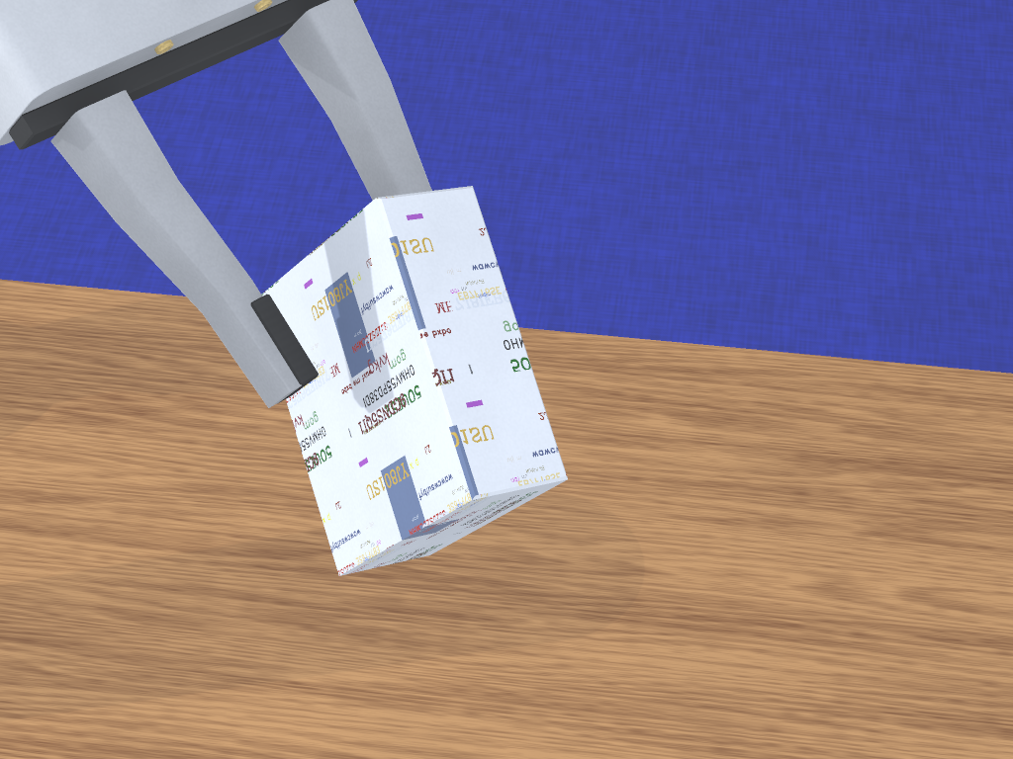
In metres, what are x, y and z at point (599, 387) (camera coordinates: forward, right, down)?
(1.110, 0.045, 0.004)

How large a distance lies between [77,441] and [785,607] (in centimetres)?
33.6

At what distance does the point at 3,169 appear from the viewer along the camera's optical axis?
241.2 centimetres

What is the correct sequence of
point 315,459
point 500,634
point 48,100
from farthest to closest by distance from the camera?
point 500,634, point 315,459, point 48,100

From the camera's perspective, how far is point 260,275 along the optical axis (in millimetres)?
2294

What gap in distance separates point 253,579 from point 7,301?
0.749 feet

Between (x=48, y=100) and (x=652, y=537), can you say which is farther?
(x=652, y=537)

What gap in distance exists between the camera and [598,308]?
89.06 inches

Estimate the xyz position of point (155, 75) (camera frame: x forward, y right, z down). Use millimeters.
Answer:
(601, -91, -79)

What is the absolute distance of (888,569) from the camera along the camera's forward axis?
3.367 ft

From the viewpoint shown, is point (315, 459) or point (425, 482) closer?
point (425, 482)

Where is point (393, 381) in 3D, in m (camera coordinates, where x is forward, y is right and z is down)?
(0.591, -0.029, 0.001)

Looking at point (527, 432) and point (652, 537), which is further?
point (652, 537)

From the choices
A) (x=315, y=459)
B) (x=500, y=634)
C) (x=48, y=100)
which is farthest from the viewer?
(x=500, y=634)

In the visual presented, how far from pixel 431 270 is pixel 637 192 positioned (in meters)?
1.824

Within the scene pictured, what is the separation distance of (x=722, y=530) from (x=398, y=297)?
0.484 meters

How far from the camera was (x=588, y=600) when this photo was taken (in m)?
1.011

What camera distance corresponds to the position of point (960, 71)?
8.385ft

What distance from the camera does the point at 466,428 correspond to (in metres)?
0.575

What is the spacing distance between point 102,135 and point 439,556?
474 millimetres

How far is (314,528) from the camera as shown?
3.415ft

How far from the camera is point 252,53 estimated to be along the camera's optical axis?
8.423 ft

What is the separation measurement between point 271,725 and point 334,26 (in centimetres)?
41.0
